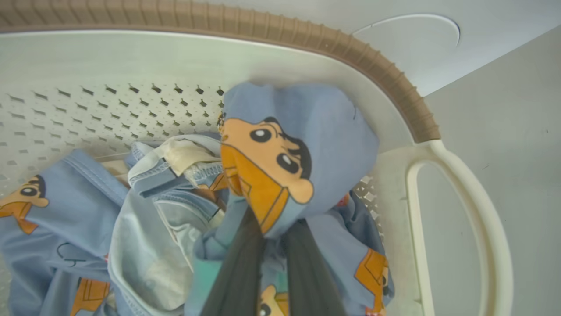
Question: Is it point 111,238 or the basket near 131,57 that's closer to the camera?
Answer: the basket near 131,57

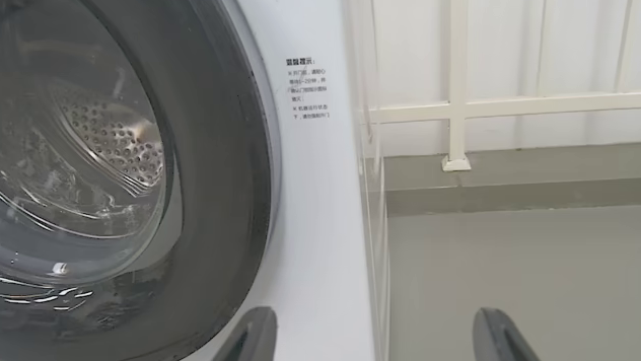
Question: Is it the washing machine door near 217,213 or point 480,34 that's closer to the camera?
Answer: the washing machine door near 217,213

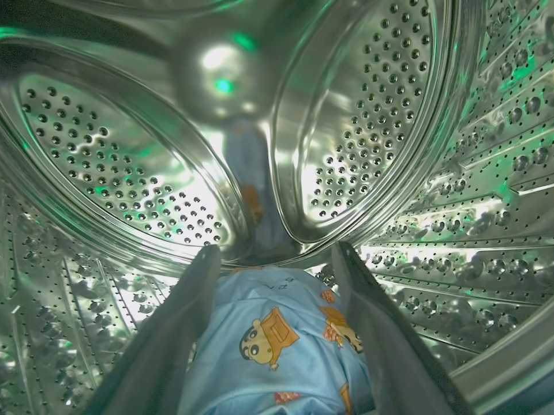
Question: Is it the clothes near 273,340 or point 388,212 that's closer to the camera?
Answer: the clothes near 273,340

